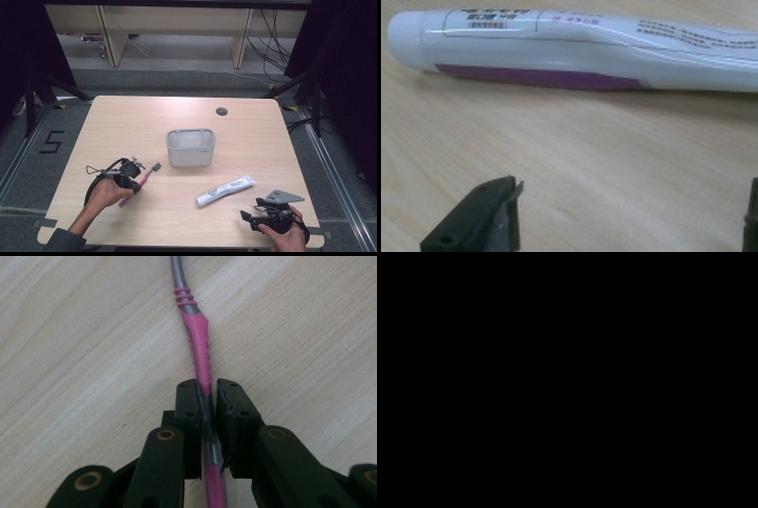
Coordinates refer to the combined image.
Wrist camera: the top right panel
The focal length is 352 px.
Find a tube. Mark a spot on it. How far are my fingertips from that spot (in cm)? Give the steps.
Where the fingertips would meet: at (626, 194), depth ≈ 11.2 cm
Tube: at (613, 52), depth ≈ 14.4 cm
Forward = object depth - fingertip depth = 14.4 - 11.2 = 3.2 cm
Right of the fingertips ≈ -0.3 cm
Down from the fingertips ≈ -5.7 cm
Distance = √(forward² + right² + down²) = √(3.2² + (-0.3)² + (-5.7)²) = 6.5 cm
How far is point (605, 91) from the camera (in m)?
0.165
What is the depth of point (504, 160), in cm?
15.4
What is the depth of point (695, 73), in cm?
14.1
